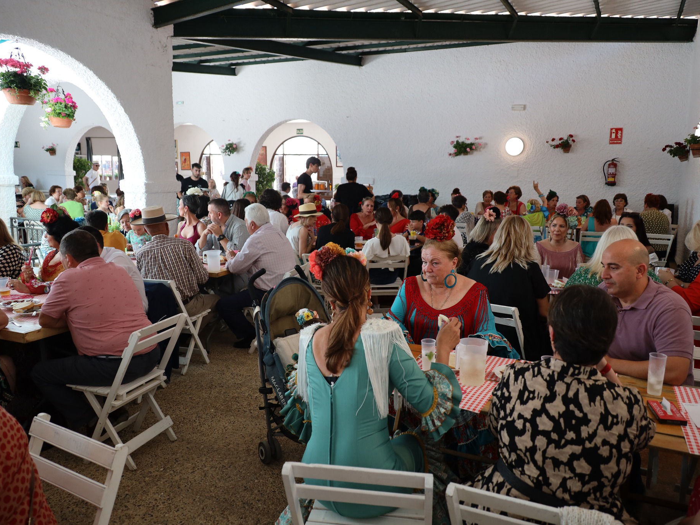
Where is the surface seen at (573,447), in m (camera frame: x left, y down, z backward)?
(-0.63, 0.52, -1.45)

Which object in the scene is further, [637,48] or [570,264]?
[637,48]

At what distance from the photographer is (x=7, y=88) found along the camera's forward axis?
5927mm

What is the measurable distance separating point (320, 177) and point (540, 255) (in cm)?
1560

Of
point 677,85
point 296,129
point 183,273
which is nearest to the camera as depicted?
point 183,273

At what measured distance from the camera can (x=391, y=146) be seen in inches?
425

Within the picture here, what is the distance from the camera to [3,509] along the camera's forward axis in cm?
137

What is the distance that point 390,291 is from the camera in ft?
17.6

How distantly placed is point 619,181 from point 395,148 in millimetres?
4295

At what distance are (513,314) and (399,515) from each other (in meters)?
1.51

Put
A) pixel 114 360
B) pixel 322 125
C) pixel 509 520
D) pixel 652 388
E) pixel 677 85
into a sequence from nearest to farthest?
pixel 509 520
pixel 652 388
pixel 114 360
pixel 677 85
pixel 322 125

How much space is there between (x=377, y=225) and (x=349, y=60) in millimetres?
5376

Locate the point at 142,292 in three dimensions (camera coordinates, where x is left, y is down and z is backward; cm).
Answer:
(148, 22, -370)

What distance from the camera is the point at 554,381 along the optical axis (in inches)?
58.8

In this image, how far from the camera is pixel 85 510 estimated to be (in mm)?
2532

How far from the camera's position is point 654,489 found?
256cm

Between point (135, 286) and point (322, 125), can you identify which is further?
point (322, 125)

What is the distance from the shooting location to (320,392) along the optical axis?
6.02ft

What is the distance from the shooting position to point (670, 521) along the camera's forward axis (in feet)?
5.80

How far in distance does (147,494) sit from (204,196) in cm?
434

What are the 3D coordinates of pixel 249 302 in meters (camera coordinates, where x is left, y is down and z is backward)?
(0.91, 0.36, -4.72)

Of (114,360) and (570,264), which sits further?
(570,264)

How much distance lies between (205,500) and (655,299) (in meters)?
2.36
